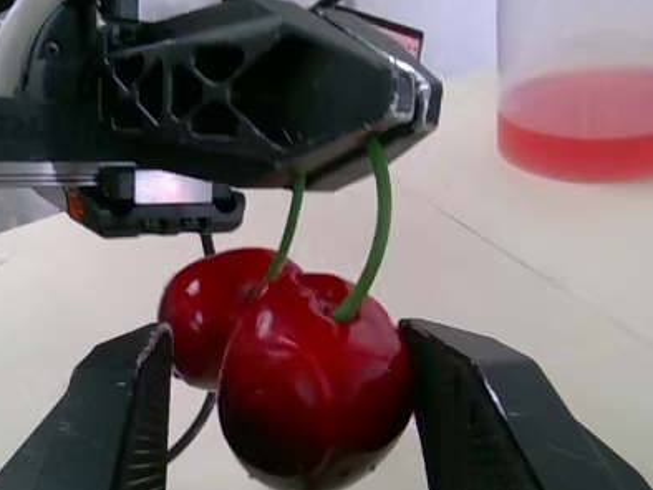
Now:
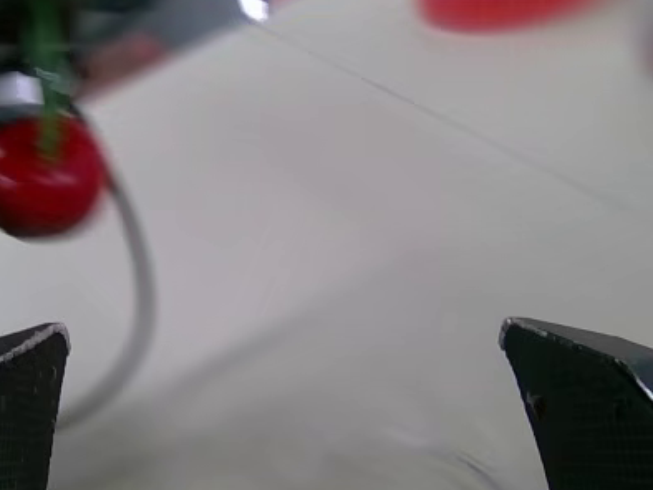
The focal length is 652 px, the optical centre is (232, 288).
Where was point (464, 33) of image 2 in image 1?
[551, 178]
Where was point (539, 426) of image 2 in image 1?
on the gripper
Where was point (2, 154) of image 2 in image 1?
moved
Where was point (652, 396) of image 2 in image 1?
on the gripper
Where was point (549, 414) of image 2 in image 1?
on the gripper
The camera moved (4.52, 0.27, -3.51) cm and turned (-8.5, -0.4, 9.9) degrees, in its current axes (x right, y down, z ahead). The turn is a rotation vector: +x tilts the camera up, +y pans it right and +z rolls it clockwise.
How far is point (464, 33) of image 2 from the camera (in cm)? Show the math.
Same point in image 1: (551, 178)
Lens distortion: small
Without the rotation = (551, 178) rotated by (8.5, 0.4, -9.9) degrees = (537, 18)
Shift in x = 537 - 464 = 73 px
Pixels from centre = 537 - 232 = 305 px
Depth = (focal length * move right - pixels from centre * move ahead) / shift = (652 * 4.52 - 305 * (-3.51)) / 73 = (2947.04 - (-1070.55)) / 73 = 4017.59 / 73 = 55.0 cm
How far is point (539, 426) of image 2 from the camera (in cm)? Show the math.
Same point in image 1: it moves with the camera, so can't triangulate
Estimated depth ~ 9.2 cm
